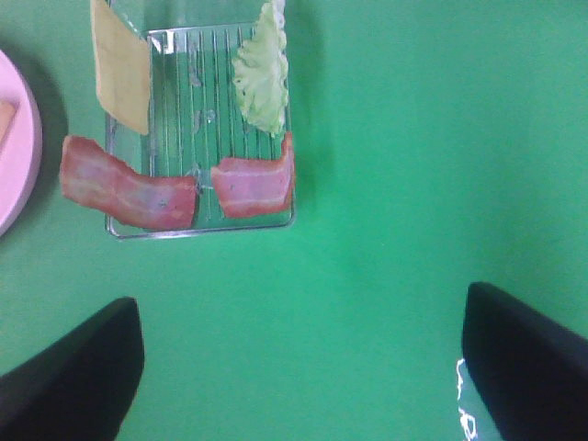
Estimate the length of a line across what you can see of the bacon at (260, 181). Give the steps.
Actual size ≈ 4.8 cm
Edges: (251, 159), (273, 212)
Size in pixels = √((273 - 251)² + (212 - 159)²) = 57 px
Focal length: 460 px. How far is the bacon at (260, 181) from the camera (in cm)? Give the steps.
Distance = focal length × actual size / size in pixels = 460 × 4.8 / 57 = 38.7 cm
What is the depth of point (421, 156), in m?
0.37
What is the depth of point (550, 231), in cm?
36.0
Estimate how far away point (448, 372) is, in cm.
34.9
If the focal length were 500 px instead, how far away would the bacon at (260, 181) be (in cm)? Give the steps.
Distance = focal length × actual size / size in pixels = 500 × 4.8 / 57 = 42.1 cm
